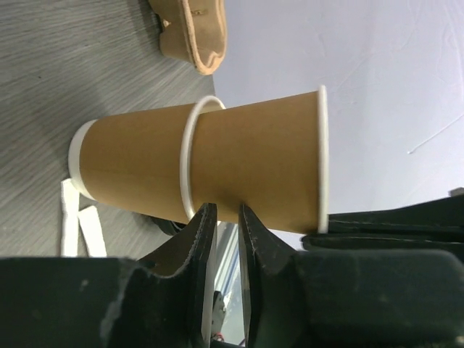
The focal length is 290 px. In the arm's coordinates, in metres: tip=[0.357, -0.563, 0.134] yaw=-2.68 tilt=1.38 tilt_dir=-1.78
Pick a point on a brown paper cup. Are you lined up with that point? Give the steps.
Brown paper cup: pixel (259, 154)
Where the gripper would land if lowered straight down: (226, 210)
Error right in the image ≈ -0.014 m (as if seen from straight overhead; perspective puts the point's pixel right of the landing spot)
Error up in the image ≈ 0.028 m
Image right, in the arm's axes = (cos(yaw), sin(yaw)) = (cos(-2.68), sin(-2.68)) = (-0.895, -0.445)
Image up, in the arm's axes = (-sin(yaw), cos(yaw)) = (0.445, -0.895)
Move = error right × image right + error up × image up = -0.014 × (-0.895, -0.445) + 0.028 × (0.445, -0.895) = (0.025, -0.019) m
Target = tip + move = (0.357, -0.563) + (0.025, -0.019) = (0.382, -0.582) m
Length of the move = √(0.025² + (-0.019)²) = 0.031 m
Lined up (within 0.02 m)? 0.031 ≥ 0.02, so no
